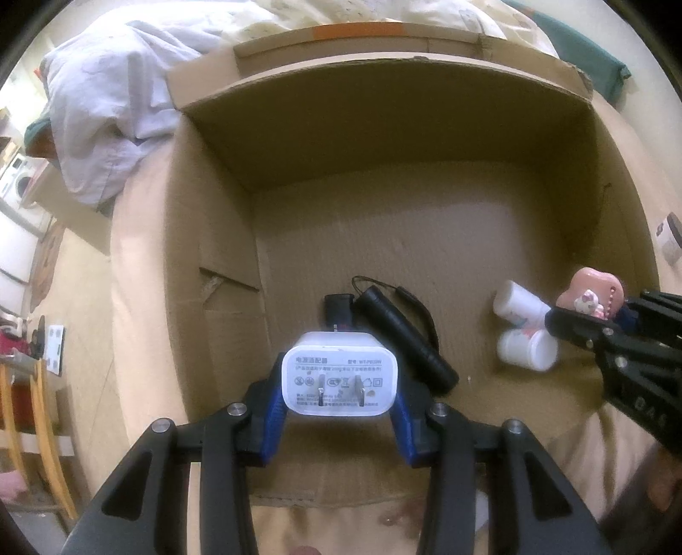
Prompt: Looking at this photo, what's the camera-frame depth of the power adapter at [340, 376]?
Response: Somewhere near 8.6 centimetres.

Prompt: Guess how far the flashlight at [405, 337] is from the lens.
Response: Close to 15.7 centimetres.

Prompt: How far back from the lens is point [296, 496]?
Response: About 7.6 centimetres from the camera.

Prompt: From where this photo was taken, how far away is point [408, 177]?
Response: Approximately 18.5 centimetres.

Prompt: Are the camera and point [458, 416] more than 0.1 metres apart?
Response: no

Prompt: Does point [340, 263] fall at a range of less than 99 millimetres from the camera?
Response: no

